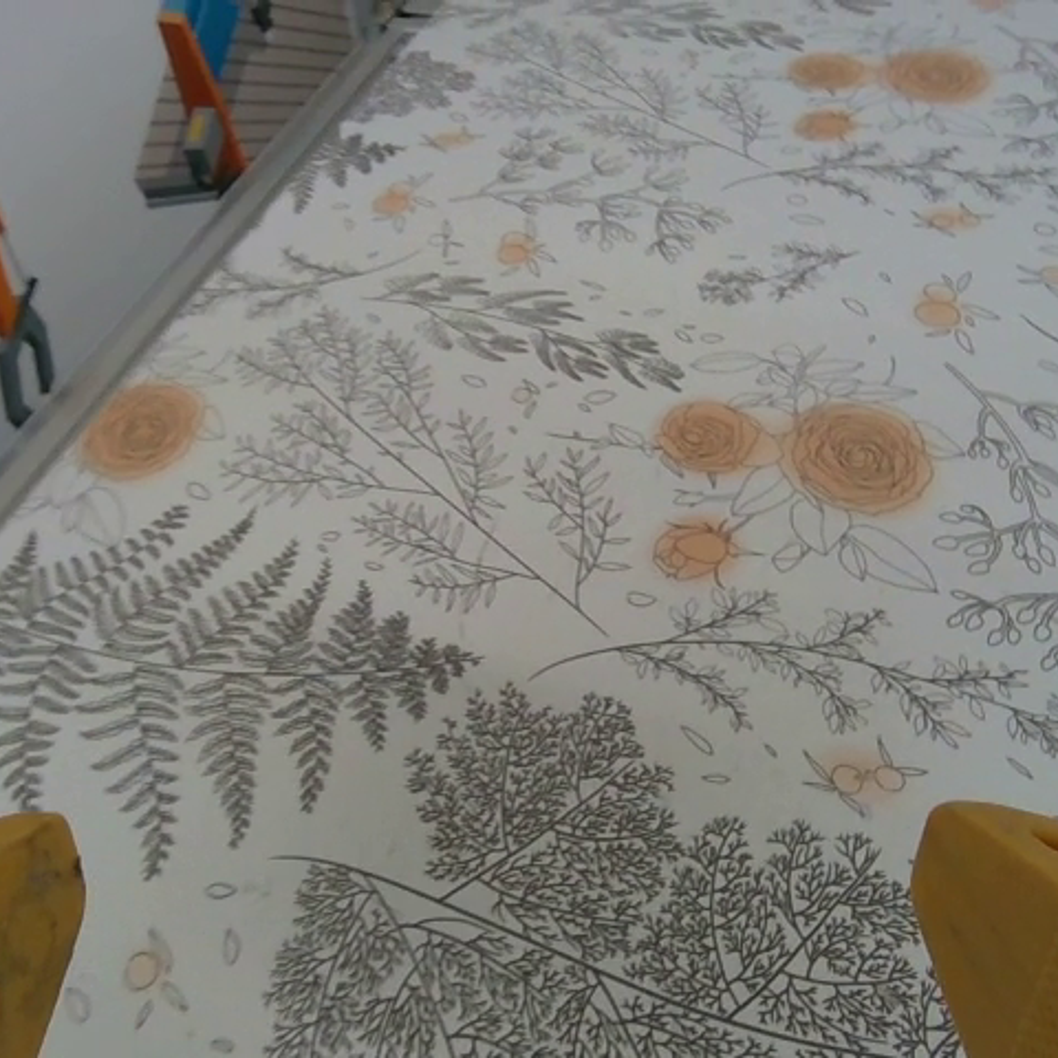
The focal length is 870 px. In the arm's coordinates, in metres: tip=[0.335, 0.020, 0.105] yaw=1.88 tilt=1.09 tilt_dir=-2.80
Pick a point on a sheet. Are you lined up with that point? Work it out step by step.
Sheet: at (651, 490)
Going straight down, the gripper lands at: (539, 1001)
Offset right in the image ≈ 0.038 m
Offset up in the image ≈ 0.126 m
Image right, in the arm's axes = (cos(yaw), sin(yaw)) = (cos(1.88), sin(1.88)) = (-0.304, 0.953)
Image up, in the arm's axes = (-sin(yaw), cos(yaw)) = (-0.953, -0.304)
Move = offset right × image right + offset up × image up = 0.038 × (-0.304, 0.953) + 0.126 × (-0.953, -0.304) = (-0.132, -0.002) m
Goal = tip + move = (0.335, 0.020) + (-0.132, -0.002) = (0.203, 0.018) m
Distance to move = √((-0.132)² + (-0.002)²) = 0.132 m
Lined up (within 0.02 m)? 0.132 ≥ 0.02, so no
